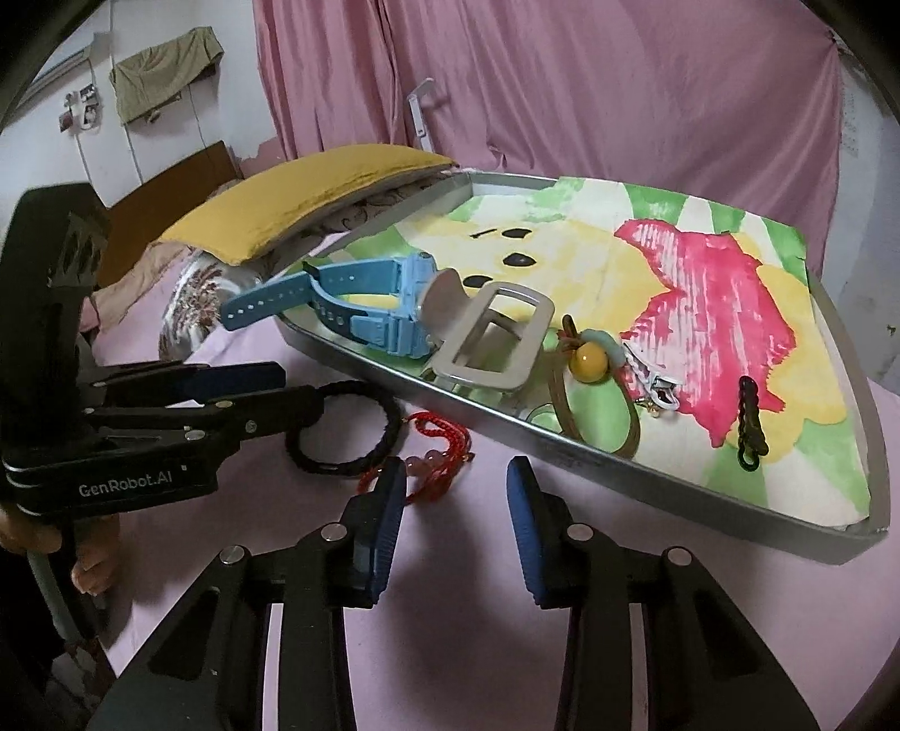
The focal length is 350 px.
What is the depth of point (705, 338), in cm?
16.0
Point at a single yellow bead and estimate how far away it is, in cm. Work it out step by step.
Position in the image: (585, 357)
Edges: (580, 345), (597, 382)
Apparent span = √((597 − 580)² + (382 − 345)²) = 41 px
Physical span ≈ 1.8 cm
Distance from the camera = focal length × physical span / apparent span = 350 × 1.8 / 41 = 15.4 cm
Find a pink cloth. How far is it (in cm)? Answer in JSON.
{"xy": [450, 619], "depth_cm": 9.7}
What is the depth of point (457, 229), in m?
0.28
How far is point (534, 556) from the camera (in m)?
0.07
